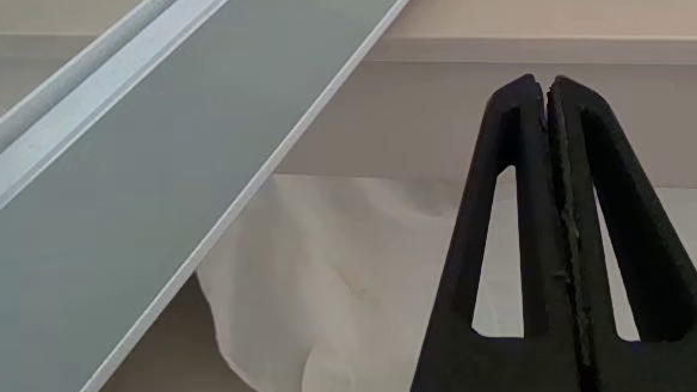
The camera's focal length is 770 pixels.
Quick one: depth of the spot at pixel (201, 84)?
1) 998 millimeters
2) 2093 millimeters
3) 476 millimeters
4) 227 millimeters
4) 227 millimeters
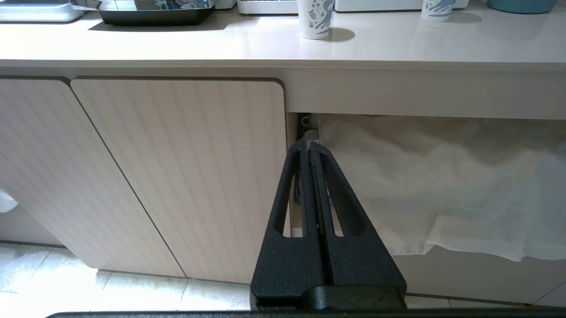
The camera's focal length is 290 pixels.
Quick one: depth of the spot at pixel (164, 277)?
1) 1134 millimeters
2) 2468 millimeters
1) 1134 millimeters
